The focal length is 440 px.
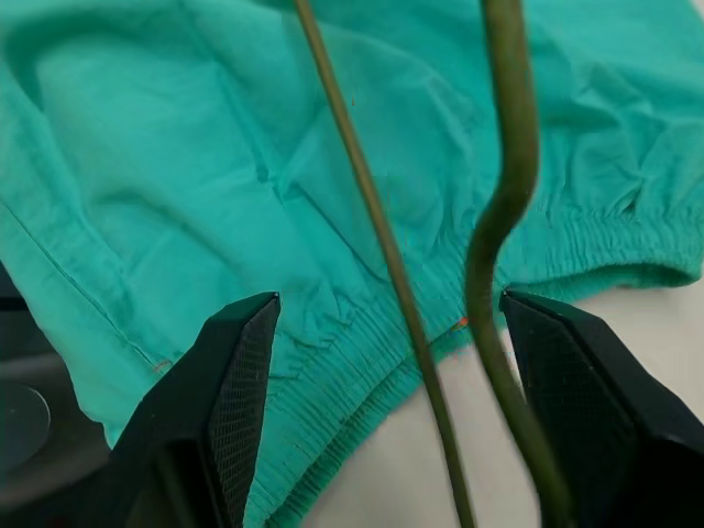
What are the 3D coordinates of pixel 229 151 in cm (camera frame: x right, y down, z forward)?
(-4.3, -4.2, 16.0)

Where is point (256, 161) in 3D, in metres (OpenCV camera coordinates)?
(-0.033, -0.038, 0.161)

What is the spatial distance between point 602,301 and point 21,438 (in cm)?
32.9

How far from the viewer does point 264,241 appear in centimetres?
15.0

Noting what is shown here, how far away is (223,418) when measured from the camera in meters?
0.064

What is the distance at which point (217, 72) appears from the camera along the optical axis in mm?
162

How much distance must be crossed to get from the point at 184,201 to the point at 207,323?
88 mm

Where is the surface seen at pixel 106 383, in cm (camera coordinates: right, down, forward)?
(-8.3, 4.1, 14.9)

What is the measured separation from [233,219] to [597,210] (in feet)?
0.451

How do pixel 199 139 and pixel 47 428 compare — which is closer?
pixel 199 139

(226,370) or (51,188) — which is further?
(51,188)

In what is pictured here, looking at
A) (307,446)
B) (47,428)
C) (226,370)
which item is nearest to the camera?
(226,370)

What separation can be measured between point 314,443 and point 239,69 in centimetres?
13.5

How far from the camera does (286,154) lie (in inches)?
6.29

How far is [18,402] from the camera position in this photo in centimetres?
27.0

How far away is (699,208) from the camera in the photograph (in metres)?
0.164

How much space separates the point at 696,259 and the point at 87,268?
0.229m

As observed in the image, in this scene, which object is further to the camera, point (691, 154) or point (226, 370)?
point (691, 154)

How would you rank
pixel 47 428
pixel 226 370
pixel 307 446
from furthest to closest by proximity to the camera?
pixel 47 428 → pixel 307 446 → pixel 226 370

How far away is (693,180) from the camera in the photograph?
0.541 feet

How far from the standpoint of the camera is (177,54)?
161 mm

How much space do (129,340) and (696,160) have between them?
0.223 meters

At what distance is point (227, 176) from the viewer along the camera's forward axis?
0.158m
